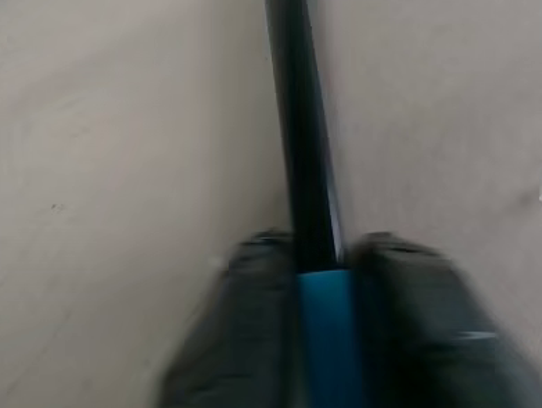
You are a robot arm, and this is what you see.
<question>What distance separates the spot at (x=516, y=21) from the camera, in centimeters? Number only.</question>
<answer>12</answer>
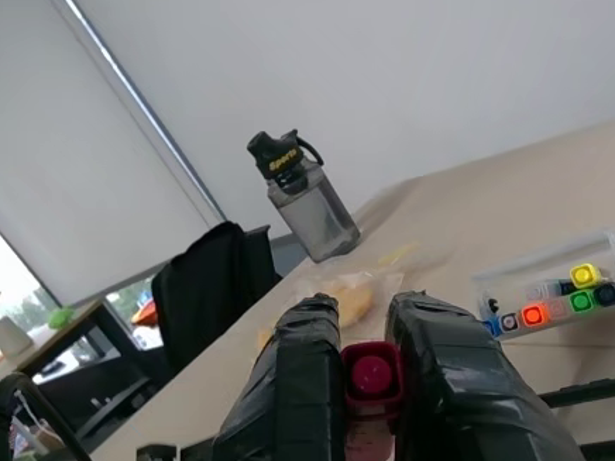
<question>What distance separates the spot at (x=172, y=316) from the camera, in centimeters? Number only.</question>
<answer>113</answer>
